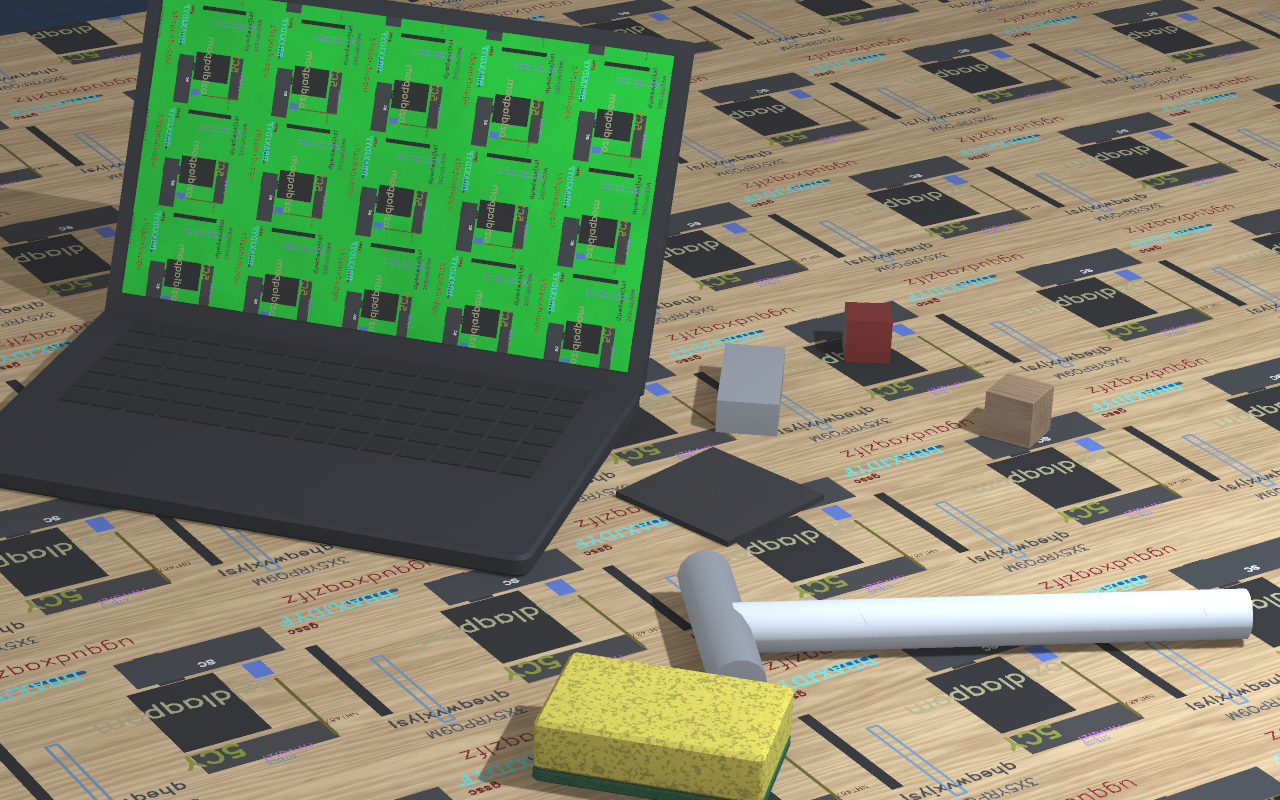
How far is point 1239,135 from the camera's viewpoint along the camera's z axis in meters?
2.48

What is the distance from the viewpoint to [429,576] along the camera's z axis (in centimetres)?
188.0

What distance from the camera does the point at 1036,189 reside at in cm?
237.9

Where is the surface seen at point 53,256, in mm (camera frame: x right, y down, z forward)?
(-344, -84, 2218)

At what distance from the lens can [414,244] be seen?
82.07 inches

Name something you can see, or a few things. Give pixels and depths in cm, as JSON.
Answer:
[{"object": "block", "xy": [750, 390], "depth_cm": 204.8}, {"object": "sponge", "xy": [661, 731], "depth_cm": 169.1}]

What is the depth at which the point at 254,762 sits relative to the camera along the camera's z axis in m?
1.71

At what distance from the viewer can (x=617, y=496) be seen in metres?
1.97

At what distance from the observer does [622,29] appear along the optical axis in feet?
8.57

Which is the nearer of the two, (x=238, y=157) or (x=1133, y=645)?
(x=1133, y=645)

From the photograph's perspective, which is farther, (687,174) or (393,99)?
(687,174)

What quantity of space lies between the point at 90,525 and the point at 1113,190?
0.77 m

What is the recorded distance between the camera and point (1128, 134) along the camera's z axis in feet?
8.11

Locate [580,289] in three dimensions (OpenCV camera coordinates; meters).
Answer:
(-0.032, -0.060, 2.063)

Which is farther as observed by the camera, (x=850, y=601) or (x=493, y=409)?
(x=493, y=409)

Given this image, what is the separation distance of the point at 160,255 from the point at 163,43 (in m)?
0.12

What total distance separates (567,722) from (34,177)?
0.77m

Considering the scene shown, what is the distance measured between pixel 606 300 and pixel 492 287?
0.07 m
